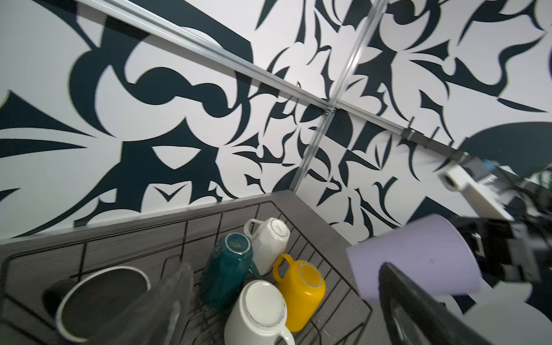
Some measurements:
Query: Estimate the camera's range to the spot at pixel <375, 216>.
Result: Approx. 777 millimetres.
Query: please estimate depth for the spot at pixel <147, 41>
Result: Approx. 363 millimetres.
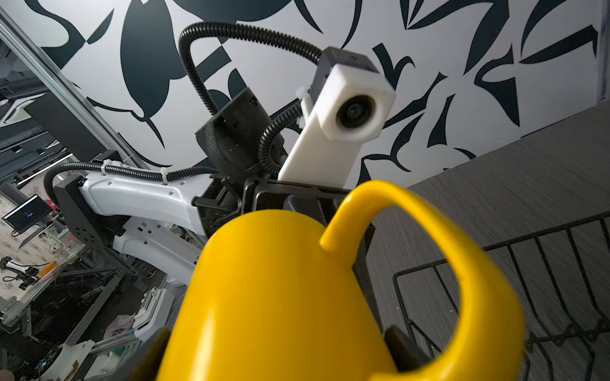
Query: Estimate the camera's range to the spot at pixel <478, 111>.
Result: Approx. 598 millimetres.
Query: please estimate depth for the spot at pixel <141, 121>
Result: Approx. 584 millimetres.
